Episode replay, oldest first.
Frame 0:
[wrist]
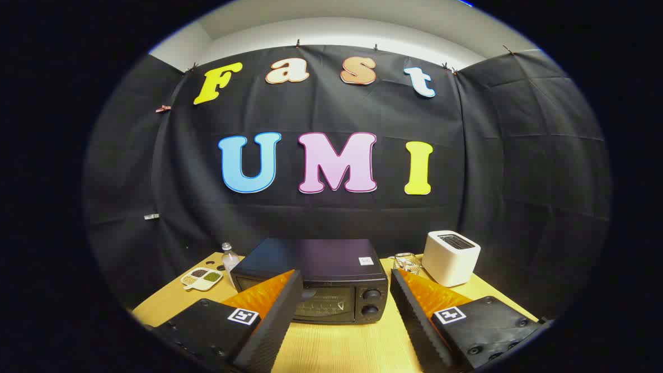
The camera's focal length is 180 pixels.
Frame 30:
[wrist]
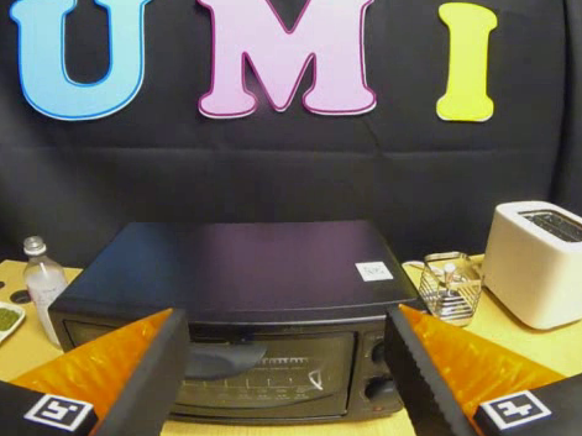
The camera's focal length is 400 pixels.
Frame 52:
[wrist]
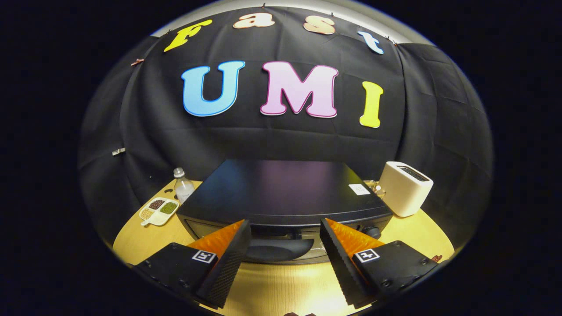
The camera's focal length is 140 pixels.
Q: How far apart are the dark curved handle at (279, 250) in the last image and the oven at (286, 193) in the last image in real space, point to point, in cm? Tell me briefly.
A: Roughly 9.8 centimetres in a straight line.
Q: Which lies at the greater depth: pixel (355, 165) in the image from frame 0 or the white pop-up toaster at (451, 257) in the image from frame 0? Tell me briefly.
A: That's pixel (355, 165) in the image from frame 0.
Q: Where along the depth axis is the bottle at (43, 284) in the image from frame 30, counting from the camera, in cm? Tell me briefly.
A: Roughly 43.8 centimetres.
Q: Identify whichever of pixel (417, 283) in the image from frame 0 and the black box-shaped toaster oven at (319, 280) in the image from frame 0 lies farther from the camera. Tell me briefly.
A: The black box-shaped toaster oven at (319, 280) in the image from frame 0 is further.
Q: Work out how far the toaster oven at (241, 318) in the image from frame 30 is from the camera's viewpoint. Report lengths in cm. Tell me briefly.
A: That's 30.6 centimetres.
